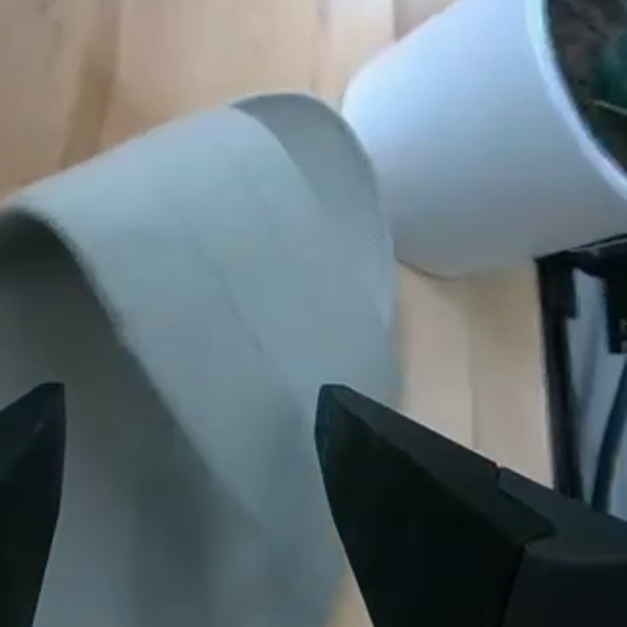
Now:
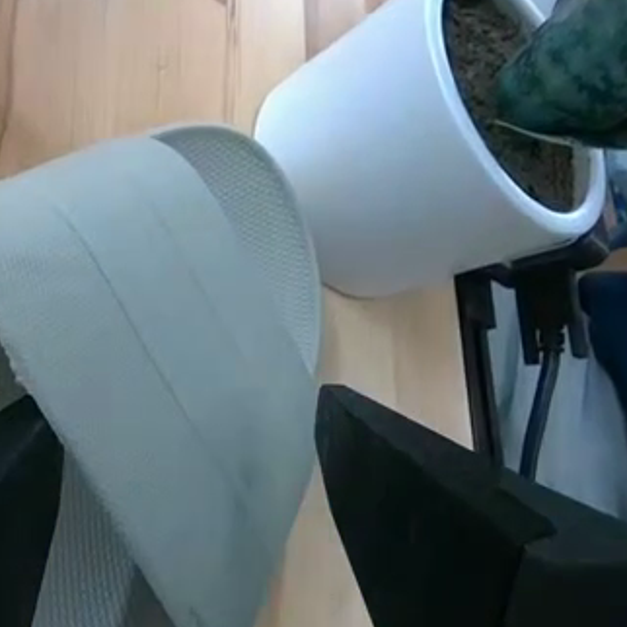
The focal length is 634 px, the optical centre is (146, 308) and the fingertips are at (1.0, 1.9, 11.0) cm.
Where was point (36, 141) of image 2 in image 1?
[136, 111]
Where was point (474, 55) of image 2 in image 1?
[574, 34]
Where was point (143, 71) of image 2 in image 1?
[236, 47]
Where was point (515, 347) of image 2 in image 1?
[597, 337]
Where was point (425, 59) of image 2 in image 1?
[523, 34]
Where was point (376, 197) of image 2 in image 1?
[463, 175]
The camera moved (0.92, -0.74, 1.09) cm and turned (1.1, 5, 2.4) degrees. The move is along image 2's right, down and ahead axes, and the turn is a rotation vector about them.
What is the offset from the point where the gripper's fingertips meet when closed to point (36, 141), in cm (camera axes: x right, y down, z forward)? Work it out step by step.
Same point in image 1: (136, 111)
Lens distortion: small
Without the rotation = (136, 111) rotated by (-1.1, -5, -2.4) degrees = (73, 125)
Disparity in x = 73 - 36 = 37 px
Pixels from centre = 73 - 146 = -73 px
Depth = (focal length * move right - pixels from centre * move ahead) / disparity = (634 * 0.92 - (-73) * 1.09) / 37 = (583.28 - (-79.57)) / 37 = 662.85 / 37 = 17.9 cm
Right of the camera = (x - centre x) * depth / focal length = (36 - 146) * 17.9 / 634 = -3.1 cm
Down from the camera = (y - centre y) * depth / focal length = (141 - 308) * 17.9 / 634 = -4.7 cm
From the fingertips = (right, down, depth) - fingertips = (-3.1, -4.7, 17.9) - (1.0, 1.9, 11.0) = (-4.1, -6.6, 6.9) cm
Between the fingers? no
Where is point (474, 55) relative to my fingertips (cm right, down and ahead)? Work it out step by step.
Same point in image 1: (574, 34)
Lens distortion: small, but the parallax is too slight for a reliable depth
Estimated depth: about 19.3 cm
Right of the camera: about 10.1 cm
Down from the camera: about -7.8 cm
From the fingertips = (right, down, depth) - fingertips = (10.1, -7.8, 19.3) - (1.0, 1.9, 11.0) = (9.1, -9.7, 8.3) cm
Between the fingers? no
